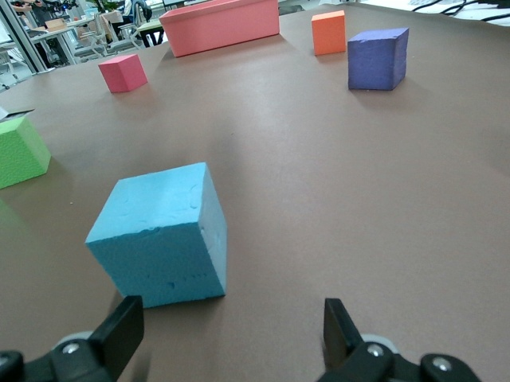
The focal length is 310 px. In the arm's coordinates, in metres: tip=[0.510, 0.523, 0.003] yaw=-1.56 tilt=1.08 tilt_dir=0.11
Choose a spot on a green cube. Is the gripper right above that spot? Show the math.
Green cube: at (25, 155)
Where the gripper would land: (242, 319)
Offset right in the picture ≈ -0.269 m
Offset up in the picture ≈ 0.238 m
Picture right, in the arm's axes = (cos(yaw), sin(yaw)) = (cos(-1.56), sin(-1.56)) = (0.011, -1.000)
Picture up, in the arm's axes = (-sin(yaw), cos(yaw)) = (1.000, 0.011)
Move = offset right · picture right + offset up · picture up = -0.269 · (0.011, -1.000) + 0.238 · (1.000, 0.011) = (0.235, 0.272) m
Target = tip + move = (0.510, 0.523) + (0.235, 0.272) = (0.745, 0.795) m
Distance to move = √(0.235² + 0.272²) = 0.359 m
Lined up (within 0.02 m)? 0.359 ≥ 0.02, so no
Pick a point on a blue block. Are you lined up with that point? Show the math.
Blue block: at (156, 236)
Where the gripper would land: (242, 319)
Offset right in the picture ≈ -0.033 m
Offset up in the picture ≈ 0.017 m
Picture right, in the arm's axes = (cos(yaw), sin(yaw)) = (cos(-1.56), sin(-1.56)) = (0.011, -1.000)
Picture up, in the arm's axes = (-sin(yaw), cos(yaw)) = (1.000, 0.011)
Move = offset right · picture right + offset up · picture up = -0.033 · (0.011, -1.000) + 0.017 · (1.000, 0.011) = (0.017, 0.033) m
Target = tip + move = (0.510, 0.523) + (0.017, 0.033) = (0.527, 0.556) m
Distance to move = √(0.017² + 0.033²) = 0.037 m
Lined up (within 0.02 m)? 0.037 ≥ 0.02, so no
